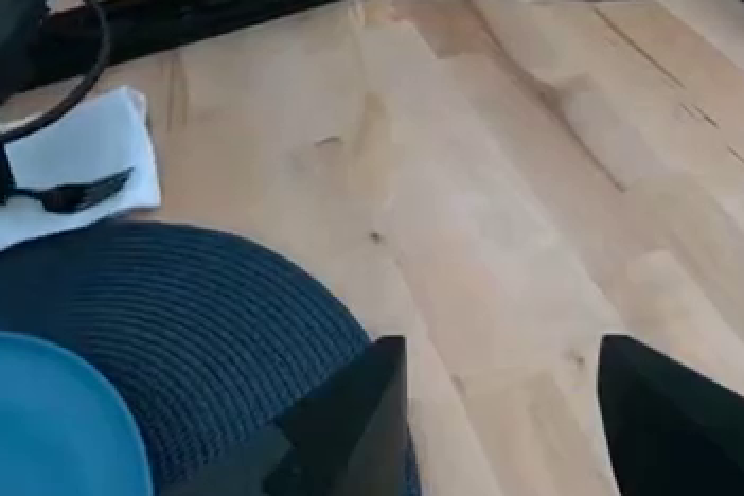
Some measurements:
How much more must the gripper move forward for its fingers to be level with the fork seen at (62, 198)? Round it. Tell me briefly. -> Roughly 31 centimetres ahead of the tips.
The fork seen at (62, 198) on the left side of the tool? -> Yes
